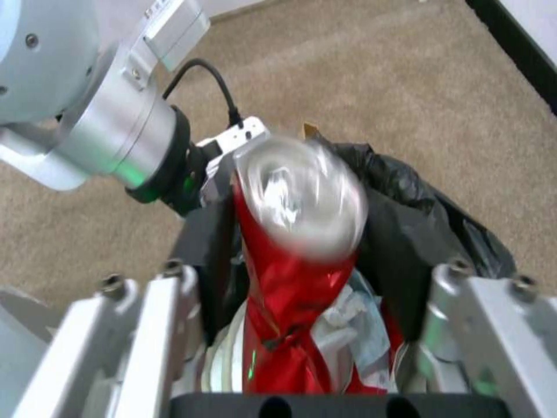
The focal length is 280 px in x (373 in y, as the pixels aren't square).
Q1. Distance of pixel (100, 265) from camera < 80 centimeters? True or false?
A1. true

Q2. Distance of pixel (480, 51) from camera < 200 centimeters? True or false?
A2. true

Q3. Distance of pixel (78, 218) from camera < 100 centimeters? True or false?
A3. true

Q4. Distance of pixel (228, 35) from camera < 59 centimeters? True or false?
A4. false

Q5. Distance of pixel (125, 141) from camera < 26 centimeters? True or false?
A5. true

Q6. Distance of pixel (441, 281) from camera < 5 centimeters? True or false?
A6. false

